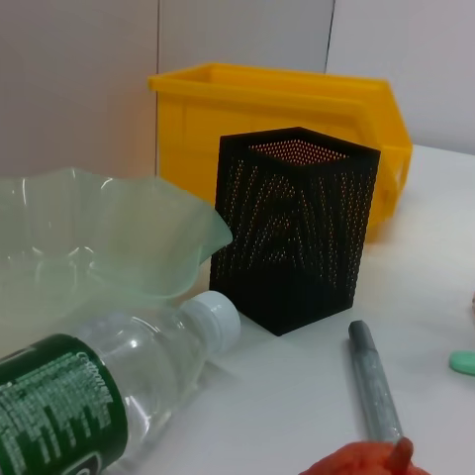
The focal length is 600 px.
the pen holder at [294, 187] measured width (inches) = 3.5
